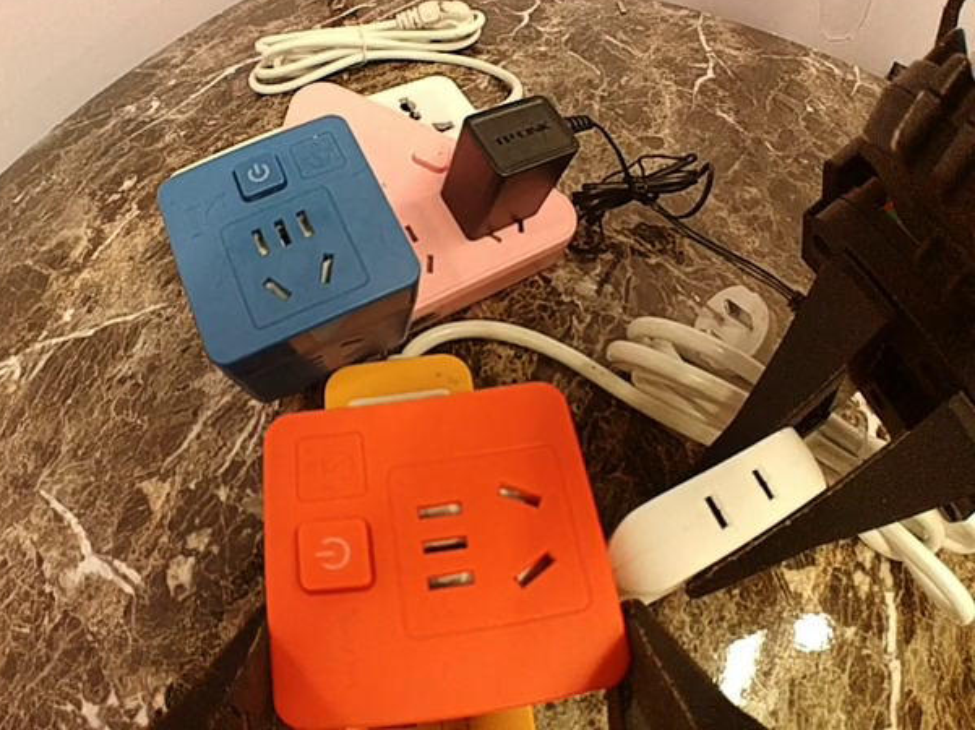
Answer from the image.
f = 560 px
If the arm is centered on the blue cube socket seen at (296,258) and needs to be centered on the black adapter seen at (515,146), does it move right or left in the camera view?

Right

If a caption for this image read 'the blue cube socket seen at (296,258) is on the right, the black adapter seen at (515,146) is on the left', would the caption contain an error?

Yes

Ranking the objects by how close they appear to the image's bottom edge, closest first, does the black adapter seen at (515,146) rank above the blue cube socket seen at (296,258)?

No

